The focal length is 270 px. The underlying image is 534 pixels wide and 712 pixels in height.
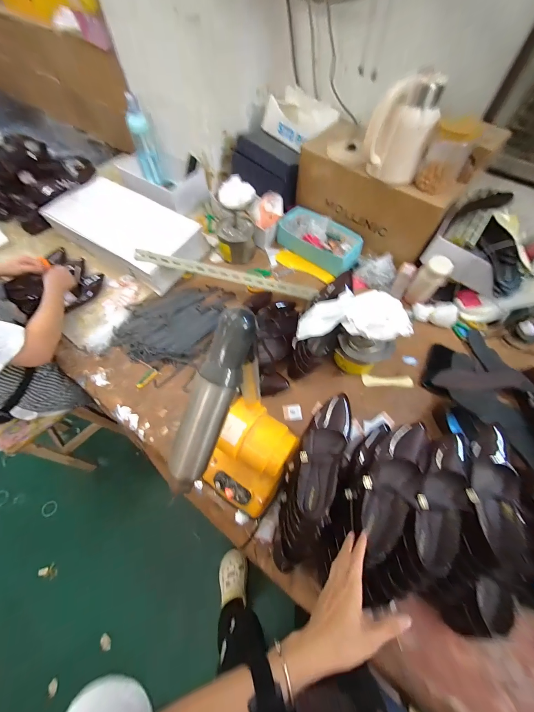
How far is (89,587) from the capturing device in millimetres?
1261

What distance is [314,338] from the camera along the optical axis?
2.390ft

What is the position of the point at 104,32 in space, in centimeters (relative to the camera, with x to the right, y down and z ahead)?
(-57.6, -114.6, 97.1)

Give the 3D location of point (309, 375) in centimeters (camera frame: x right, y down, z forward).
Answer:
(12.3, 5.7, 79.3)

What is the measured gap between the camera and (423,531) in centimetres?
50.8

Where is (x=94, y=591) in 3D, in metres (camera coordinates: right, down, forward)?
(-0.794, 1.087, 1.263)

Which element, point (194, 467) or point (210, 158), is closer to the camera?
point (194, 467)

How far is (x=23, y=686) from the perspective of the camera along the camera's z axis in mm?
1095

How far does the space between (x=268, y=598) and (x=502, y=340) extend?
4.524 ft

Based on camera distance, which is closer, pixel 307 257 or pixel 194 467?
pixel 194 467

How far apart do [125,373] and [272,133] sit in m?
1.027

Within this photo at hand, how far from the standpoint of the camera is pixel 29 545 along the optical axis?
1.260 m

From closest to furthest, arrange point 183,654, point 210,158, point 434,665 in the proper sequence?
point 434,665 → point 183,654 → point 210,158

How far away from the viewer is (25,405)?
82.9 cm

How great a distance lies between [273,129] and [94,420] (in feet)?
4.357

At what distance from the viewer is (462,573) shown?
1.640 feet

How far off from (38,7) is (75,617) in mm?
2561

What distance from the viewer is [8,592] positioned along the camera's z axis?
118.8 centimetres

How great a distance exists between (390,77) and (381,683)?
1.629 m

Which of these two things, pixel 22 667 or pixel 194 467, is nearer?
pixel 194 467

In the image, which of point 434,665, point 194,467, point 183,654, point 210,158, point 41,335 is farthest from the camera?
point 210,158

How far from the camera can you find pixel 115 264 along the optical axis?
3.242ft

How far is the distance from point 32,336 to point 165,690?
41.63 inches
